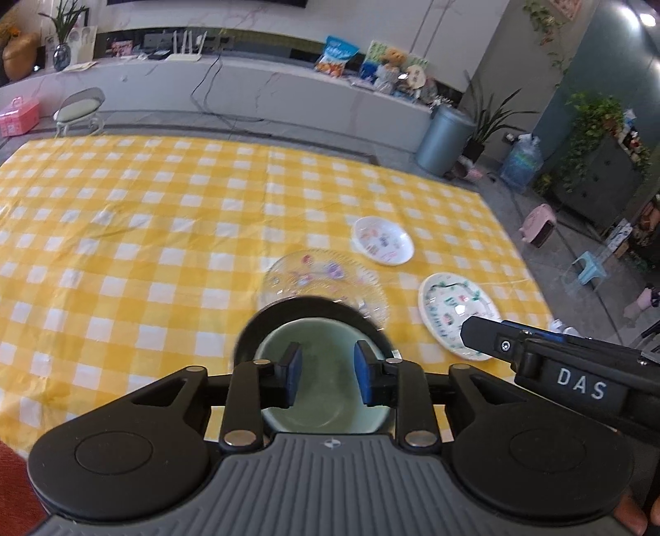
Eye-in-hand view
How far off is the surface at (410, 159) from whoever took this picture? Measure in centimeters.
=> It's 171.1 cm away.
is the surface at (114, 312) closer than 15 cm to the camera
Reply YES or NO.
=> NO
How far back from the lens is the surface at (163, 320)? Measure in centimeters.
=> I'd say 28.1 cm.
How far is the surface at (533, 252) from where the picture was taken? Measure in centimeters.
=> It's 148.9 cm away.
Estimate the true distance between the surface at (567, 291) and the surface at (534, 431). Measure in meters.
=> Straight line: 1.853 m.
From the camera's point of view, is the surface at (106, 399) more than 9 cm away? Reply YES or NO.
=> YES
